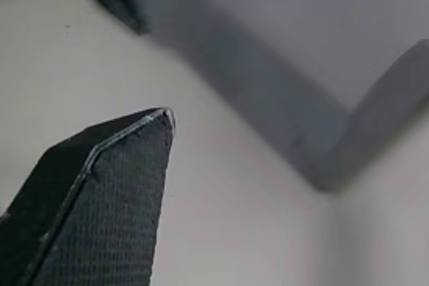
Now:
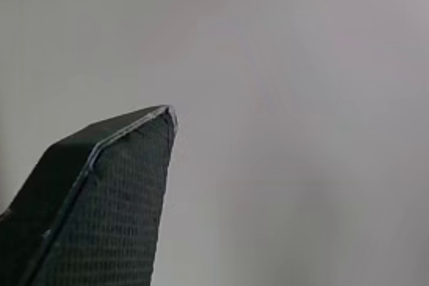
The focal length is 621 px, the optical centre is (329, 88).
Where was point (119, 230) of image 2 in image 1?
on the gripper
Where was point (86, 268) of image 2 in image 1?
on the gripper
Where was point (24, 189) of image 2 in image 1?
on the gripper
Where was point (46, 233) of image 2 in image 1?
on the gripper
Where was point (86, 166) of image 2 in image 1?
on the gripper
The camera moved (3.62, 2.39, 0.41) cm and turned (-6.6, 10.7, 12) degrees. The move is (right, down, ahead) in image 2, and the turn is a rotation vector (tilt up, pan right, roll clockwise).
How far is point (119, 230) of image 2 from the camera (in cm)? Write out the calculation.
In image 1: it moves with the camera, so can't triangulate
Depth ~ 7.7 cm
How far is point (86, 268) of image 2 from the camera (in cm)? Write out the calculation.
In image 1: it moves with the camera, so can't triangulate
Depth ~ 6.8 cm
